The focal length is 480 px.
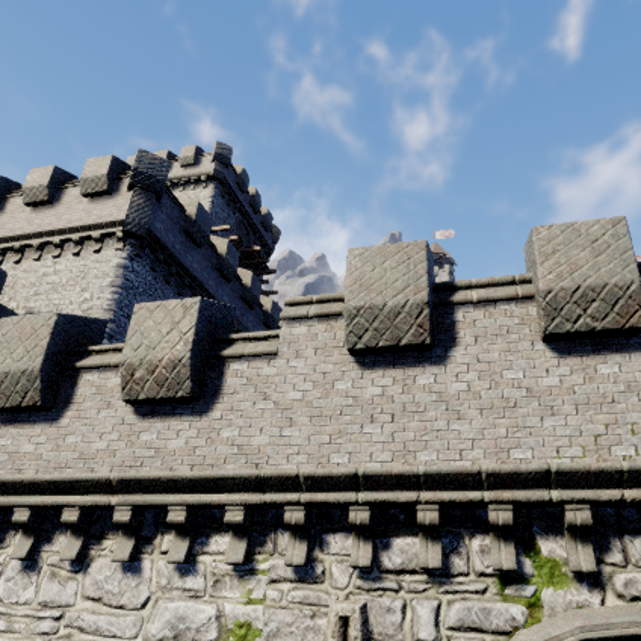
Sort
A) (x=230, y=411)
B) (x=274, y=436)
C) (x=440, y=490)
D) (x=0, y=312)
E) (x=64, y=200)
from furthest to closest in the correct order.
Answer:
(x=64, y=200) > (x=0, y=312) > (x=230, y=411) > (x=274, y=436) > (x=440, y=490)

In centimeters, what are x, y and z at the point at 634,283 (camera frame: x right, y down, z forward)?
(446, -51, 652)

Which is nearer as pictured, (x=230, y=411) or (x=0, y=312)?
(x=230, y=411)

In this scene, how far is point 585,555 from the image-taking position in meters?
5.76

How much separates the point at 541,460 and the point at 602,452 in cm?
79

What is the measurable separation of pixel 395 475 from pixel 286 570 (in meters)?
2.25

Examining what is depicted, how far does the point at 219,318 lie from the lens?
942 centimetres

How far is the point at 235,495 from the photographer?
7.51 meters

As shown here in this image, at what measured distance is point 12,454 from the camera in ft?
30.0

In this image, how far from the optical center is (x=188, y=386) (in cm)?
827

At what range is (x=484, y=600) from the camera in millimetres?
6007

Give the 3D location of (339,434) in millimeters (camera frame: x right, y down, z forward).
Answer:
(312, 1788, 7325)

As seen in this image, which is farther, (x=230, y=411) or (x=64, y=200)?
(x=64, y=200)

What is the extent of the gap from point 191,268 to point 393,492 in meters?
19.8

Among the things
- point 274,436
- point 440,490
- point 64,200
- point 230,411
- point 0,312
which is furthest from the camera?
point 64,200

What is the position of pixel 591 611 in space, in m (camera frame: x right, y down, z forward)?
(3.45, 3.71, 5.47)

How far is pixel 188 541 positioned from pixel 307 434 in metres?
2.60

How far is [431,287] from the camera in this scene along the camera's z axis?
7.99 m

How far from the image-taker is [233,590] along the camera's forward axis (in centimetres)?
718

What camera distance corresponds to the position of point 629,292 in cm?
652

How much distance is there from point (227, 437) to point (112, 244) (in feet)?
52.7

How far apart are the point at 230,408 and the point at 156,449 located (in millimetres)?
1418

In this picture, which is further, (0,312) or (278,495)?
(0,312)
